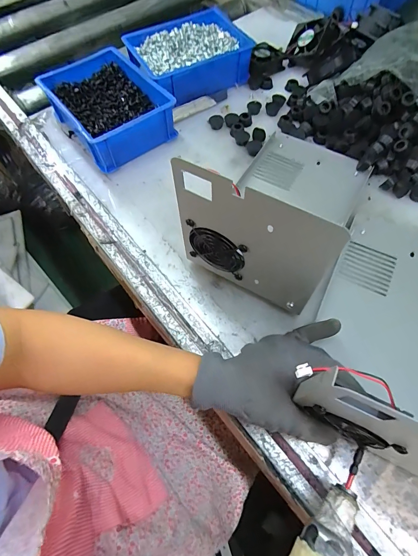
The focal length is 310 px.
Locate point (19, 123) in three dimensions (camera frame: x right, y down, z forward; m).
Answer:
(-0.329, -0.268, 0.540)

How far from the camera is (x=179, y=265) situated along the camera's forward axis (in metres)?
0.409

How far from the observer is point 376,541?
273 mm

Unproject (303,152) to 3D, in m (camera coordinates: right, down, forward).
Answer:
(0.145, -0.193, 0.478)

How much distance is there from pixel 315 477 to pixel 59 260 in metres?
1.394

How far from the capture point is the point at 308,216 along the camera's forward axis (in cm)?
22.7

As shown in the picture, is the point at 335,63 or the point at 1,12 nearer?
the point at 335,63

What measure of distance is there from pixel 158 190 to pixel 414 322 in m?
0.381

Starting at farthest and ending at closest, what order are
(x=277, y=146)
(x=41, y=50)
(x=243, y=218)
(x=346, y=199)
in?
(x=41, y=50) → (x=277, y=146) → (x=346, y=199) → (x=243, y=218)

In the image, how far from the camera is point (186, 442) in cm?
41.7

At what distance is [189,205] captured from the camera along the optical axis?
11.69 inches

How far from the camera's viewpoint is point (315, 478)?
0.973ft

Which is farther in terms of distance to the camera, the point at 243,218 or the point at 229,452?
the point at 229,452

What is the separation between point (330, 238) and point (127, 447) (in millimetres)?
342

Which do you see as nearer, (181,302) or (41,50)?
(181,302)

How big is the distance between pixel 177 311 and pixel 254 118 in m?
0.371

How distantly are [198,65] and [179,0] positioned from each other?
1.639 feet

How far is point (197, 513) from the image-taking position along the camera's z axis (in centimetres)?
39.0

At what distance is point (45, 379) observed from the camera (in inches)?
11.72

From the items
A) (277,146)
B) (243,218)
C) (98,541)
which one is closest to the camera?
(243,218)

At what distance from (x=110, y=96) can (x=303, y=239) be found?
1.496 ft

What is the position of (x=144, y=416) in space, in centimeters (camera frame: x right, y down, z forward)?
(-8.8, 19.0, 42.5)

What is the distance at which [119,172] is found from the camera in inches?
19.11
